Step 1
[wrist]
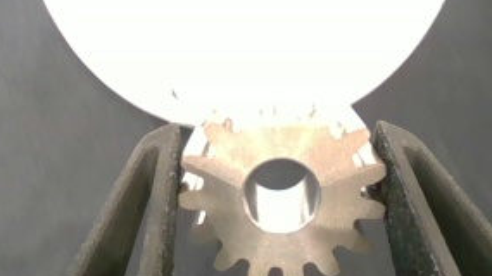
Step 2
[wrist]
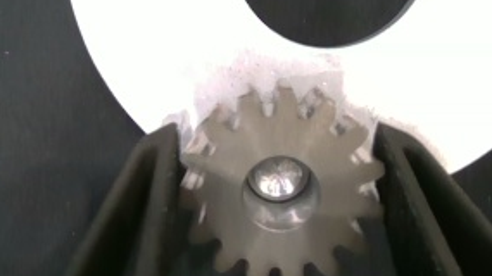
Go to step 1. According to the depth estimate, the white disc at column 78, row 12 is 7.2 inches from the camera.
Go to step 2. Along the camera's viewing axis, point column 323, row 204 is 4.4 inches out.
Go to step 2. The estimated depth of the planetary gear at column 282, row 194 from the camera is 4.8 inches.
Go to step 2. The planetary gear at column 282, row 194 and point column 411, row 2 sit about 2.5 inches from each other.
